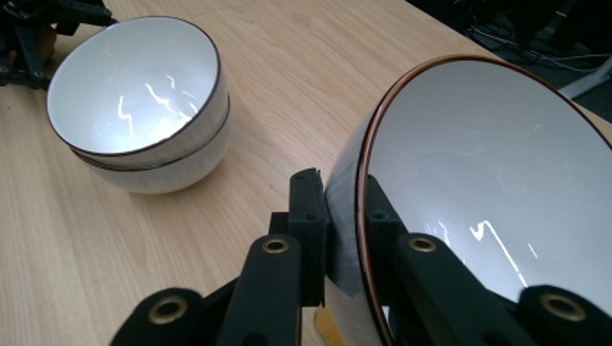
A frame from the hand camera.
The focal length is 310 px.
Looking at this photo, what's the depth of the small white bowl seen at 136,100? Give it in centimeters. Approximately 20.6 centimeters
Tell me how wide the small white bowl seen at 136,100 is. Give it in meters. Approximately 0.111 meters
